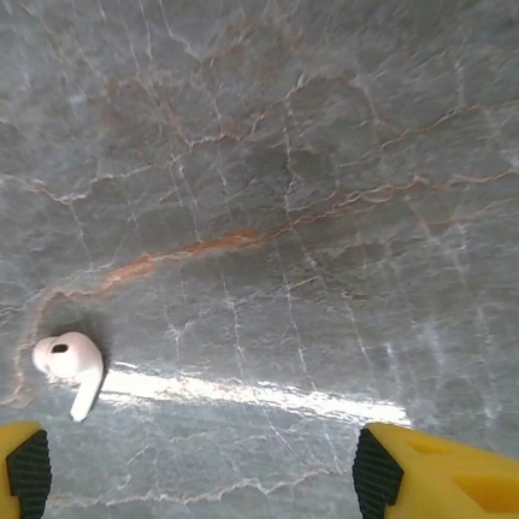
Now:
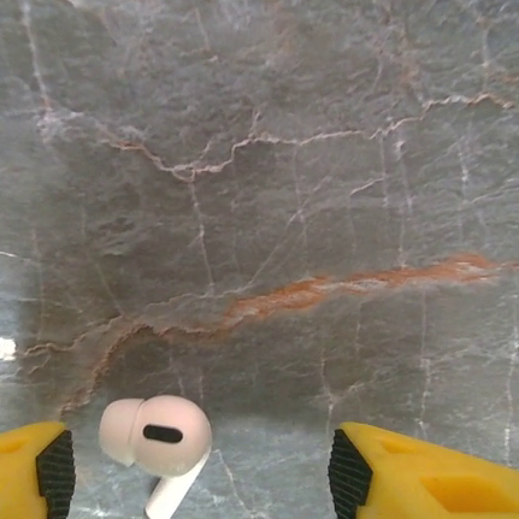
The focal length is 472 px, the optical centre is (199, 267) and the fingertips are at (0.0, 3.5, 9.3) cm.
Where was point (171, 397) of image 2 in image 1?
[71, 334]
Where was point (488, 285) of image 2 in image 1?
[257, 249]
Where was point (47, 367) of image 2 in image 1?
[10, 322]
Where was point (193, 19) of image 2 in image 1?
[59, 120]
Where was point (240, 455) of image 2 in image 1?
[126, 374]
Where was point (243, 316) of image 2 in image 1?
[112, 281]
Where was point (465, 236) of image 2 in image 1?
[234, 218]
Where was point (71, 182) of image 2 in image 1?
[10, 212]
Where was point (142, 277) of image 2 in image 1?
[54, 262]
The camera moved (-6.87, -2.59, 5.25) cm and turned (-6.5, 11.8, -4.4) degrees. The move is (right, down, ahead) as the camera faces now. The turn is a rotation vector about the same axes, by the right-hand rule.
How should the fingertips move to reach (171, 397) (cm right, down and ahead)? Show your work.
Same point in image 1: (71, 334)
Lens distortion: small
With the camera's turn undone = (71, 334) rotated by (6.5, -11.8, 4.4) degrees = (-43, 269)
Shift in x = -43 - 171 = -214 px
Pixels from centre = -43 - 199 = -242 px
Depth = (focal length * move right - pixels from centre * move ahead) / shift = (472 * (-6.87) - (-242) * 5.25) / (-214) = (-3242.64 - (-1270.5)) / (-214) = -1972.14 / (-214) = 9.2 cm
Right of the camera = (x - centre x) * depth / focal length = (171 - 199) * 9.2 / 472 = -0.5 cm
Down from the camera = (y - centre y) * depth / focal length = (397 - 267) * 9.2 / 472 = 2.5 cm
Offset = (right, down, depth) - fingertips = (-0.5, 2.5, 9.2) - (0.0, 3.5, 9.3) = (-0.5, -1.0, -0.1) cm
Would closing now pinch that exact spot? yes
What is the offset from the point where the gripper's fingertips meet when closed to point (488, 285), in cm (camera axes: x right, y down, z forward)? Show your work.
Same point in image 1: (257, 249)
Lens distortion: small
With the camera's turn undone = (257, 249) rotated by (6.5, -11.8, 4.4) degrees = (163, 196)
Shift in x = 163 - 488 = -325 px
Pixels from centre = 163 - 199 = -36 px
Depth = (focal length * move right - pixels from centre * move ahead) / shift = (472 * (-6.87) - (-36) * 5.25) / (-325) = (-3242.64 - (-189)) / (-325) = -3053.64 / (-325) = 9.4 cm
Right of the camera = (x - centre x) * depth / focal length = (488 - 199) * 9.4 / 472 = 5.8 cm
Down from the camera = (y - centre y) * depth / focal length = (285 - 267) * 9.4 / 472 = 0.4 cm
Offset = (right, down, depth) - fingertips = (5.8, 0.4, 9.4) - (0.0, 3.5, 9.3) = (5.8, -3.1, 0.1) cm
Would closing now pinch that exact spot? no
